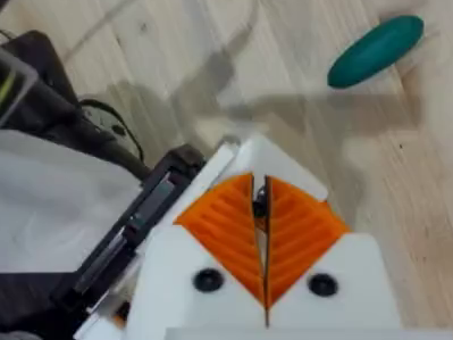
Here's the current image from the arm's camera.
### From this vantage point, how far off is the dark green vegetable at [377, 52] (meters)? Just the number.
0.347

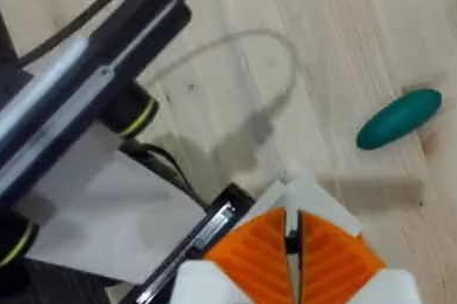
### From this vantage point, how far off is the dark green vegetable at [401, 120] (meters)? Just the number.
0.406

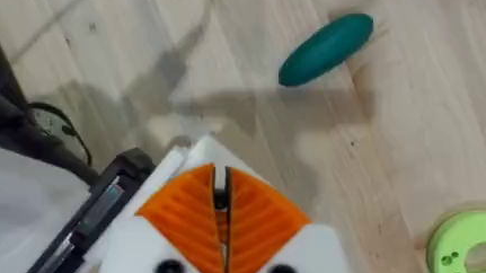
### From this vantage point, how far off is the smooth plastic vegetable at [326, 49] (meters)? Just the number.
0.344

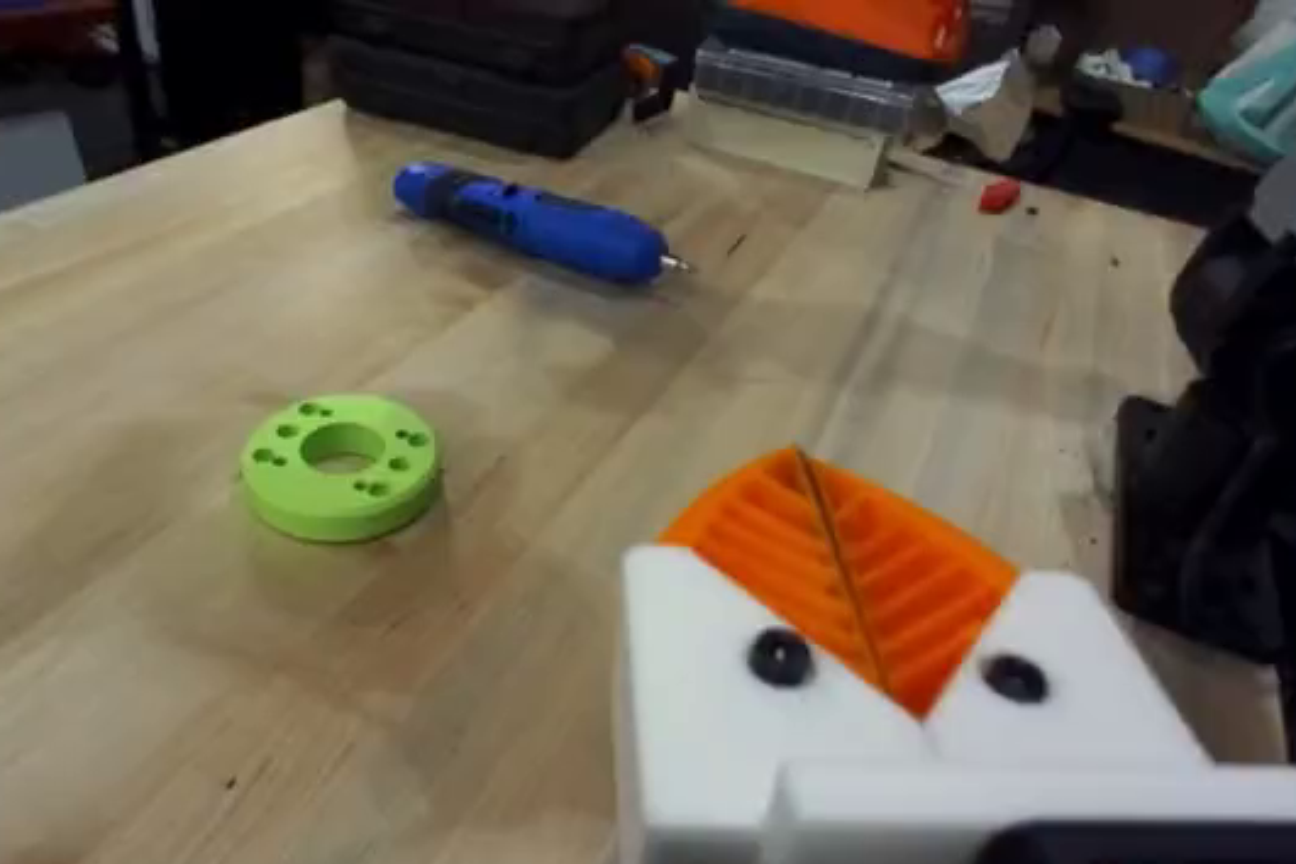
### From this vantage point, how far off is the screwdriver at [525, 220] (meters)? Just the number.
0.606

